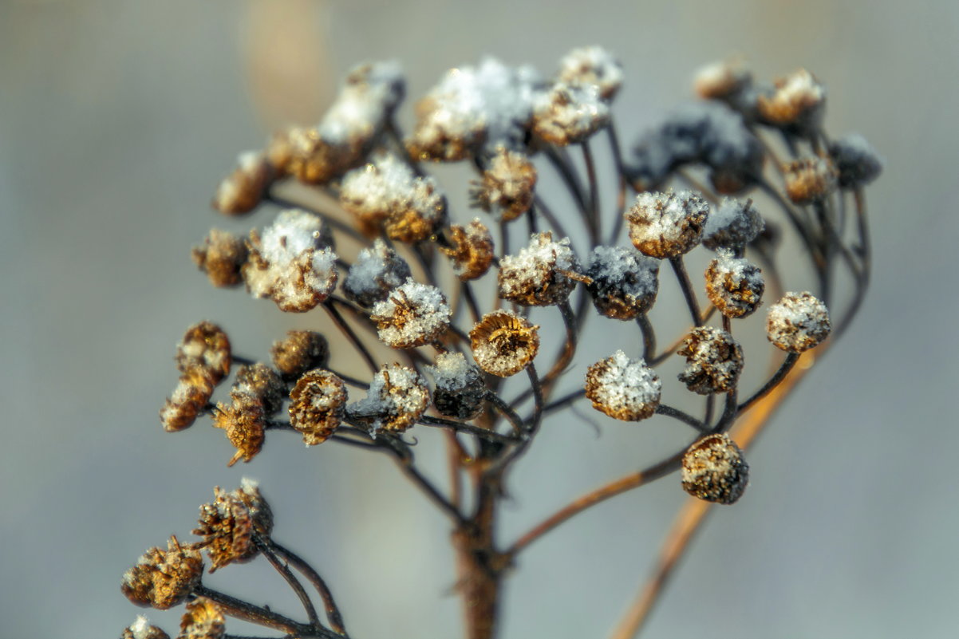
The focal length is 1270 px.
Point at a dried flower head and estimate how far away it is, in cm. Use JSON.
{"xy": [666, 222], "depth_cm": 14.1}
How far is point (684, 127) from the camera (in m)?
0.182
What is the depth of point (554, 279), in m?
0.141
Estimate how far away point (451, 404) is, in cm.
14.4
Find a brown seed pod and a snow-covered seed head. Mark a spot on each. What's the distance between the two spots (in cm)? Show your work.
Brown seed pod: at (715, 469), depth ~ 14.1 cm
Snow-covered seed head: at (292, 262), depth ~ 14.5 cm
Gap in the image plane ~ 5.3 cm
Depth gap = 14.5 - 14.1 = 0.4 cm
Total distance = sqrt(gap in the image plane**2 + depth gap**2) = sqrt(5.3**2 + 0.4**2) = 5.3 cm
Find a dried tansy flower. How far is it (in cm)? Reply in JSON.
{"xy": [623, 388], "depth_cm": 13.9}
